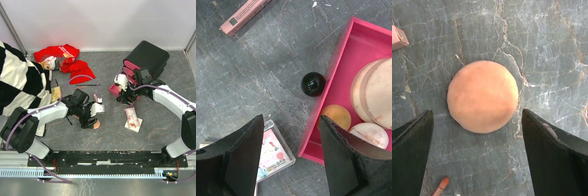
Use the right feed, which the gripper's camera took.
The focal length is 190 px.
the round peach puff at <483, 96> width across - 5.8 centimeters
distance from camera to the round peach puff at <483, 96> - 15.3 centimeters
